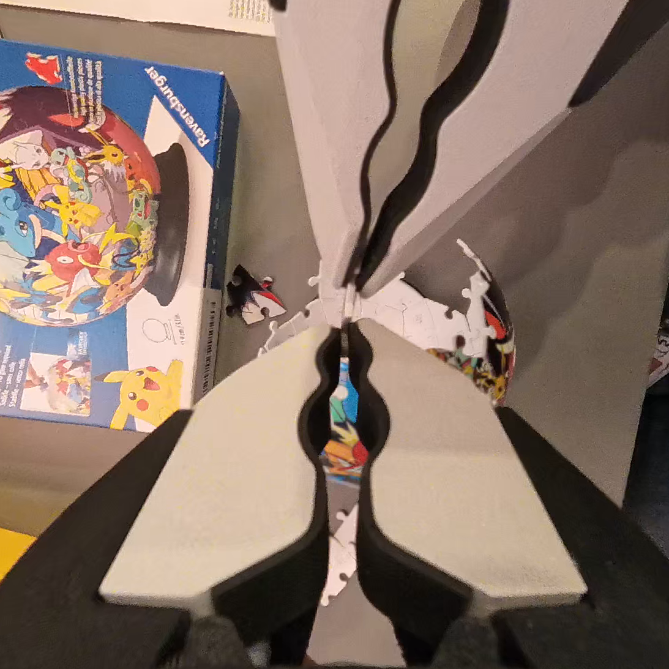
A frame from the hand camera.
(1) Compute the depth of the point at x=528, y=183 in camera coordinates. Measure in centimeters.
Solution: 30.8cm.
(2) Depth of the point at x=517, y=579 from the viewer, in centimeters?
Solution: 6.2cm.
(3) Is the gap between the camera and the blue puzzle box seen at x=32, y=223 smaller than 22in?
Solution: Yes.
